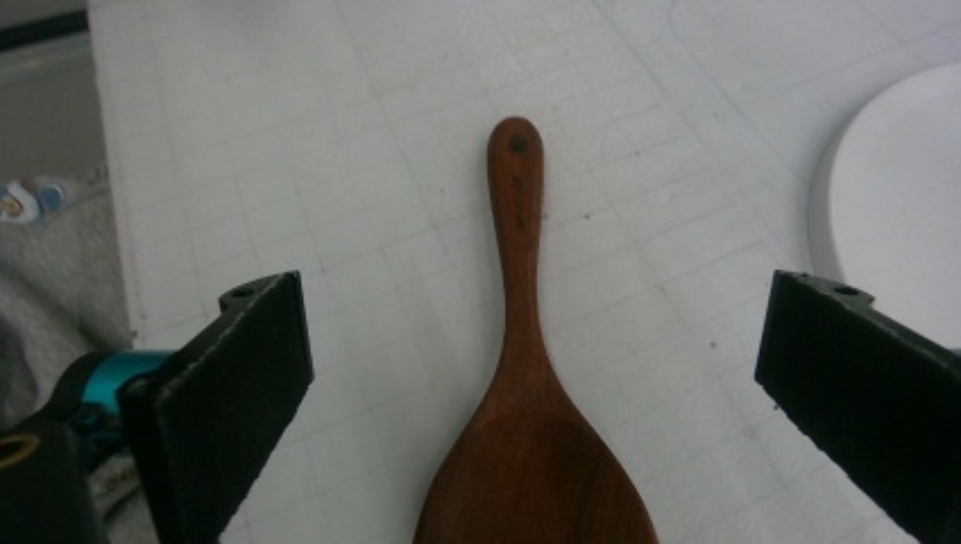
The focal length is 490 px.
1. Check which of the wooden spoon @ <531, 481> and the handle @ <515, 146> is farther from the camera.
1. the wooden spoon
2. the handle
2
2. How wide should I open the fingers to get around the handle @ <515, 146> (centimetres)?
1.7 cm
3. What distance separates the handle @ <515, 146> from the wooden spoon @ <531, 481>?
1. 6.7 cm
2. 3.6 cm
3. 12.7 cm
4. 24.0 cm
3
